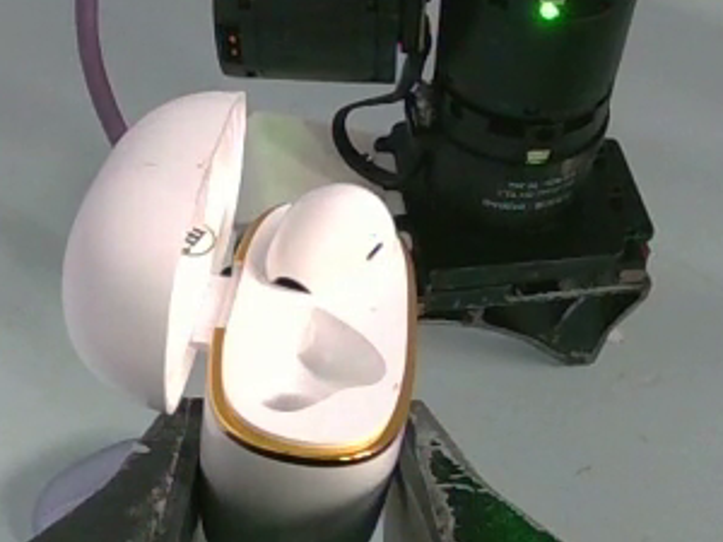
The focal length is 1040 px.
Q: Could you estimate how far pixel <574, 283> is from the camera?
A: 0.193 m B: 0.372 m C: 0.717 m D: 1.384 m
A: B: 0.372 m
Q: Along the viewing direction, how far away is the case @ <307, 439>?
A: 0.066 m B: 0.107 m C: 0.025 m D: 0.041 m
A: B: 0.107 m
Q: Is the white earbud @ <331, 225> less than 0.09 m away from where the picture was taken?
A: Yes B: No
A: B: No
